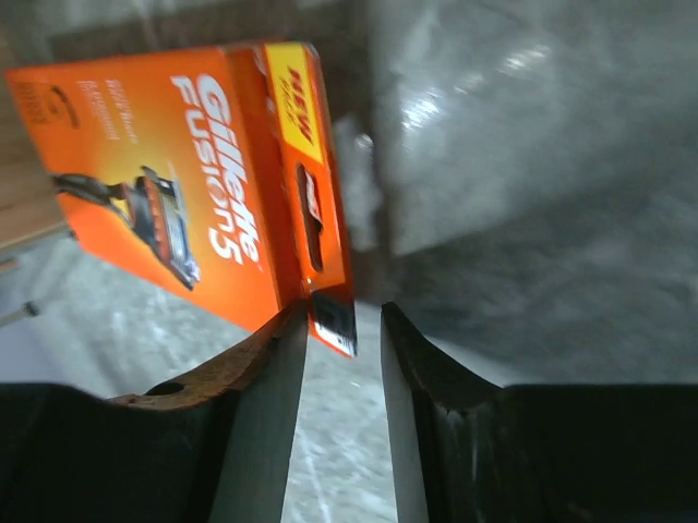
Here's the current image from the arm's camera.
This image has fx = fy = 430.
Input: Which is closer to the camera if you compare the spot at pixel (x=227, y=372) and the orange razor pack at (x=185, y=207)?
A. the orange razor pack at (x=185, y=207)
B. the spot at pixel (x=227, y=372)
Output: B
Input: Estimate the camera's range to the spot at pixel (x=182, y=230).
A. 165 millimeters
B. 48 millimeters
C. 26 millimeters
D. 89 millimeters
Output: A
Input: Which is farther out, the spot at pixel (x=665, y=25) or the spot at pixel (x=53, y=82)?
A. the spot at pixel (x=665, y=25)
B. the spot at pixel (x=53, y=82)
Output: B
